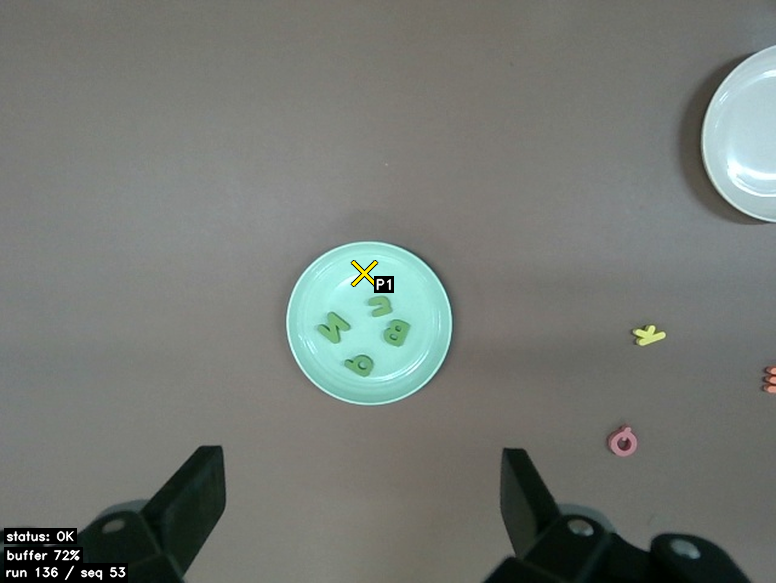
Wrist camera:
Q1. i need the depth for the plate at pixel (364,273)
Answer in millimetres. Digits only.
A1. 579

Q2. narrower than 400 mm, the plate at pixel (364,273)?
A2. yes

